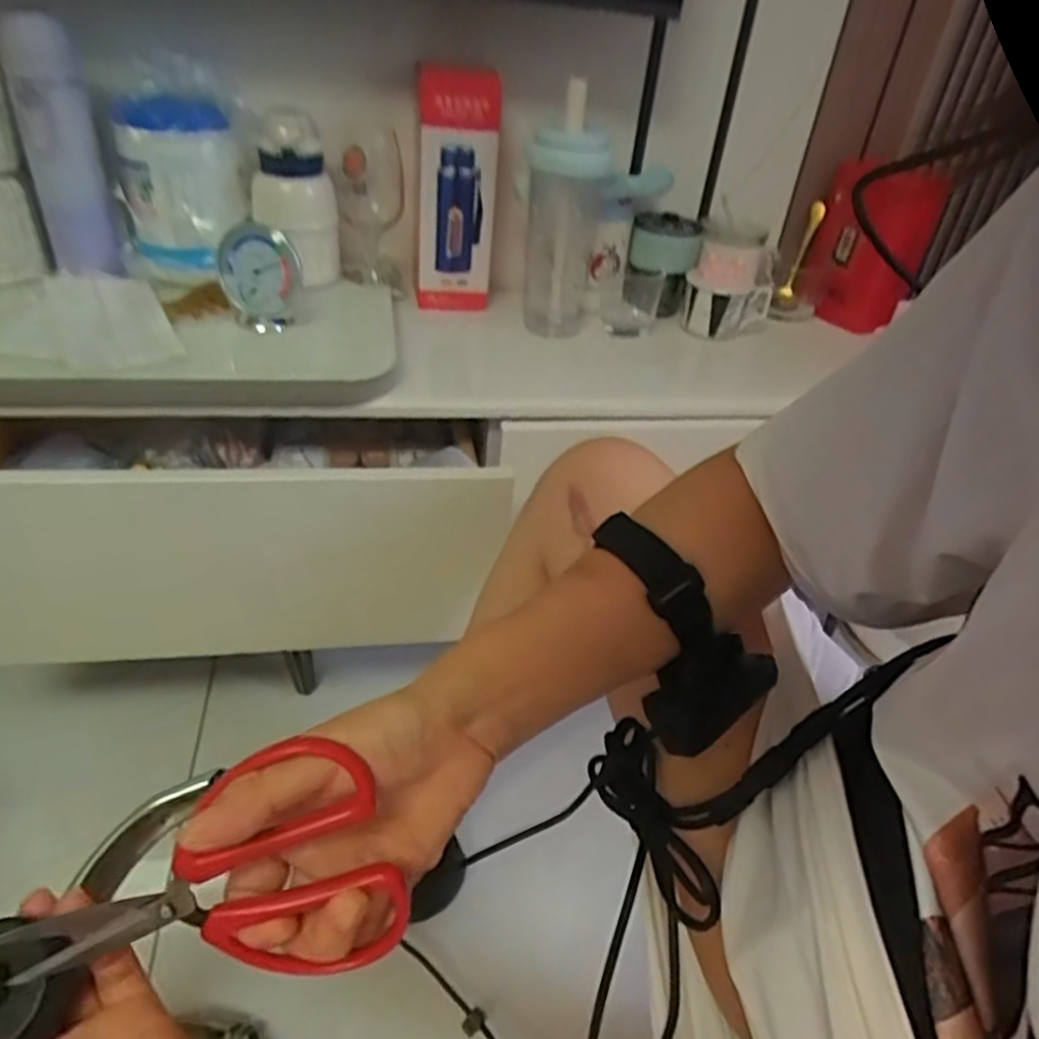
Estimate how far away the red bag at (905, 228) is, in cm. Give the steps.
Edge pixels: (919, 168), (856, 334)
Actual size ~ 22.8 cm
Size in the image = sqrt((919 - 856)**2 + (334 - 168)**2) = 178 px
Focal length ~ 730 px
Distance = focal length * actual size / size in the image = 730 * 22.8 / 178 = 93.5 cm
